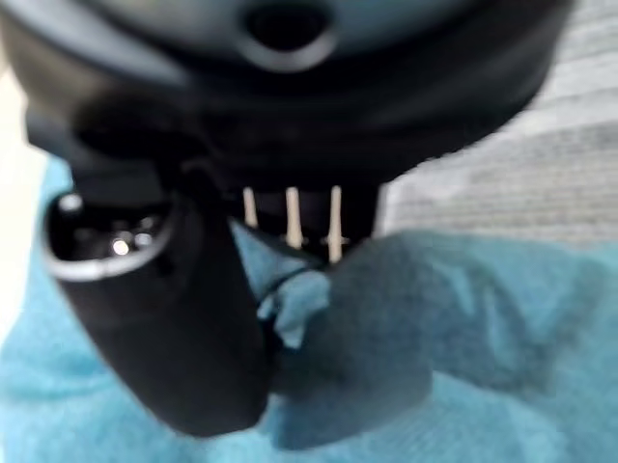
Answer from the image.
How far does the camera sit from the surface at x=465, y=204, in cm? approx. 40.4cm
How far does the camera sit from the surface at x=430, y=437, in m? approx. 0.103m
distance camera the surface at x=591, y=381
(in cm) approx. 9.3cm
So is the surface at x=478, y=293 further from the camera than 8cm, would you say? yep
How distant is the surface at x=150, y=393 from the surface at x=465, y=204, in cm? approx. 42.9cm
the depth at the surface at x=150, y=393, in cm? approx. 7.4cm
